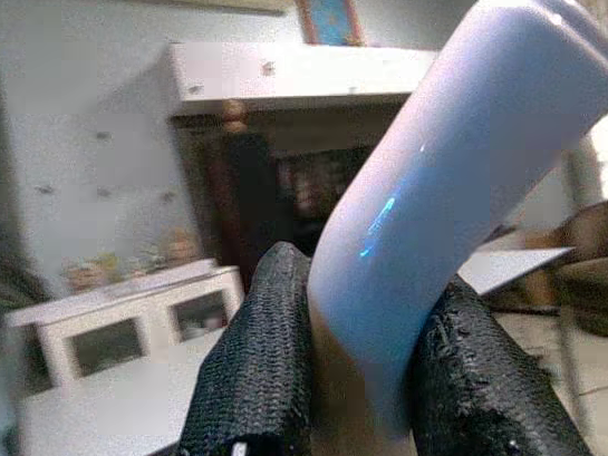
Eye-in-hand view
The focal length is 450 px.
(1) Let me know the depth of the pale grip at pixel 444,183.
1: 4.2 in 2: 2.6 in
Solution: 2
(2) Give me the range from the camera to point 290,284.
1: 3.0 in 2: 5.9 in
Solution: 1
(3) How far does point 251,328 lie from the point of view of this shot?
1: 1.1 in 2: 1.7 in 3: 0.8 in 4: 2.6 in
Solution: 4
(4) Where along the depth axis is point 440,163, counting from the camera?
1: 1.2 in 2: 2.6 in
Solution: 2
